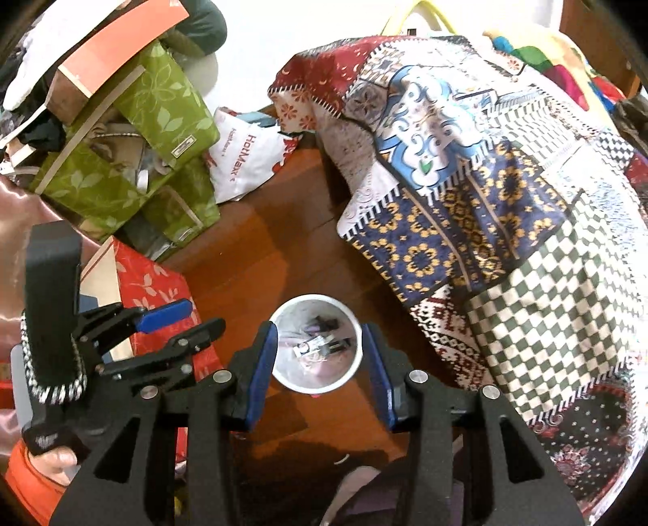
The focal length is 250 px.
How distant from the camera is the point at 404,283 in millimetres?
302

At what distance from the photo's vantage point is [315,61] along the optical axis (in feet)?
0.948

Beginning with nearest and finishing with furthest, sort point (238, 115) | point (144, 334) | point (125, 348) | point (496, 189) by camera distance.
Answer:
point (496, 189) < point (125, 348) < point (144, 334) < point (238, 115)

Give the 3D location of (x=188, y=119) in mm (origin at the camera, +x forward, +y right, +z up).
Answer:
(403, -268, 310)

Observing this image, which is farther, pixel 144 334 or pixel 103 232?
pixel 103 232

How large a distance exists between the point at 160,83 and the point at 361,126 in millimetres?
385

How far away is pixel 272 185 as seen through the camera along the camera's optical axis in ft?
2.692

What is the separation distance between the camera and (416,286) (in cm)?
29.6

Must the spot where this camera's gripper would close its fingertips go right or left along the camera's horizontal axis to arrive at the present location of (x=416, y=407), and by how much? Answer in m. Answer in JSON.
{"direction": "right", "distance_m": 0.030}

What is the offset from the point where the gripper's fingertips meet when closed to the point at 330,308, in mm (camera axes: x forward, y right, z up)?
(367, 27, -45)

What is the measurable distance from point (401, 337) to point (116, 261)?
27.97 inches

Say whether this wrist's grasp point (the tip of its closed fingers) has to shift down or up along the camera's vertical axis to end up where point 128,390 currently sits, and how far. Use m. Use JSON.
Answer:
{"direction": "down", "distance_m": 0.025}

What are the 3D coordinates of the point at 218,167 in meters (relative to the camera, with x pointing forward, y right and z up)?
(0.732, -0.325, 0.330)

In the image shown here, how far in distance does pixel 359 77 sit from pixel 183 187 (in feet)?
1.934

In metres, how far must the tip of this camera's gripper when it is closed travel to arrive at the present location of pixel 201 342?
0.086

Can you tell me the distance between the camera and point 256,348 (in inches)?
3.75

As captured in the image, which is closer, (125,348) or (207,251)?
(125,348)

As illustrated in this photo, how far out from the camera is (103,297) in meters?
0.402

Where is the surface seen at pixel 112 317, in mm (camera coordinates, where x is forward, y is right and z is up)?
(142, -158, -39)

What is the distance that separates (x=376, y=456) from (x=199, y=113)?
2.990 ft

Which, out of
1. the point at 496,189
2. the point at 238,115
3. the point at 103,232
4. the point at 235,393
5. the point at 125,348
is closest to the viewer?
the point at 235,393

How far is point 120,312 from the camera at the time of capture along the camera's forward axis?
15.9 centimetres

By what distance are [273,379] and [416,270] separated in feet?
1.612

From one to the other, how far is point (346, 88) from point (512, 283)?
313 mm

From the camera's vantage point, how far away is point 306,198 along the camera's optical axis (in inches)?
30.56

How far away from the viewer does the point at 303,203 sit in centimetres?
77.2

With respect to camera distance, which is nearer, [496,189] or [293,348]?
[496,189]
